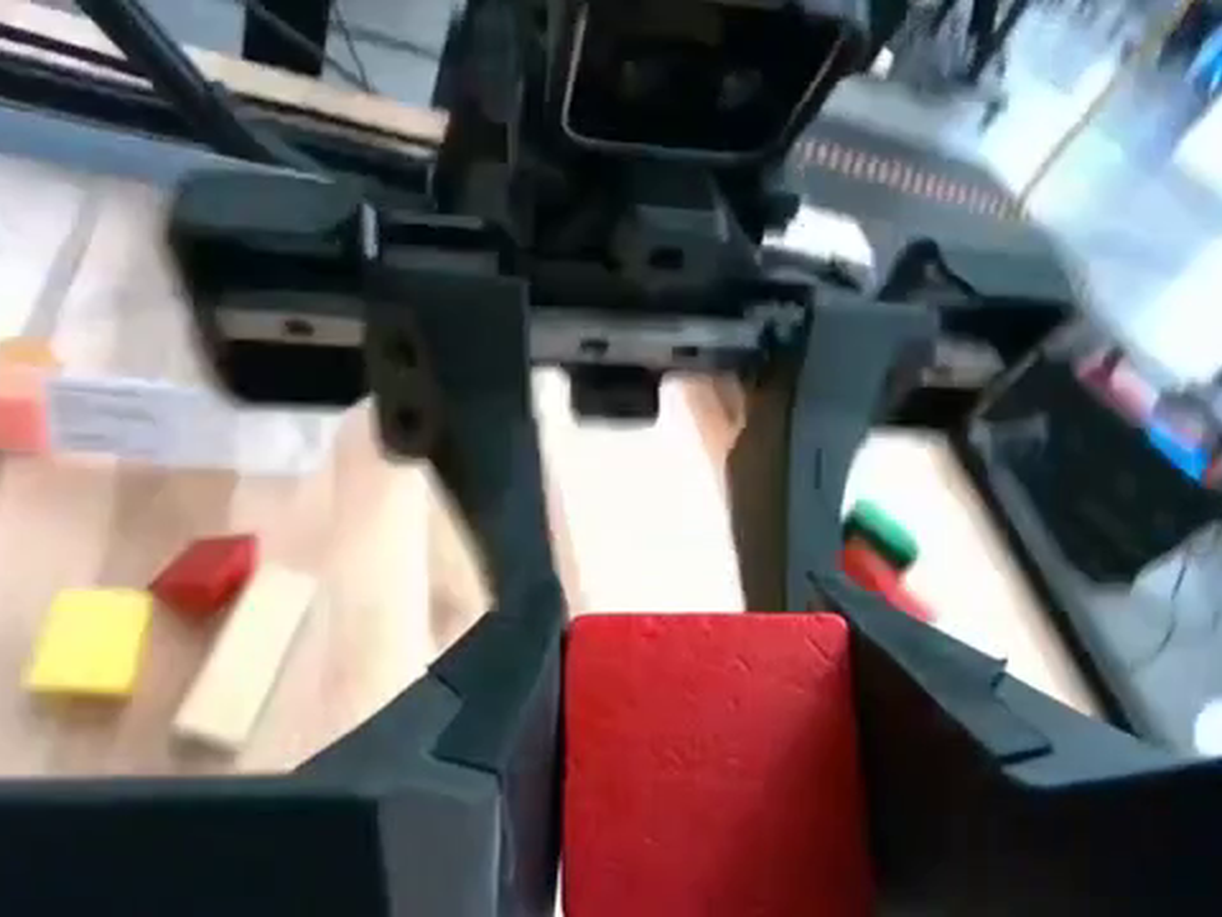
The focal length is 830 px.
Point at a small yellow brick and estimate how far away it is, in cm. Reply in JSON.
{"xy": [87, 648], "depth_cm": 29.3}
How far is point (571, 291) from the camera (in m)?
0.18
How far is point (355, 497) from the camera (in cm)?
40.6
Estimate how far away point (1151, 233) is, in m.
4.11
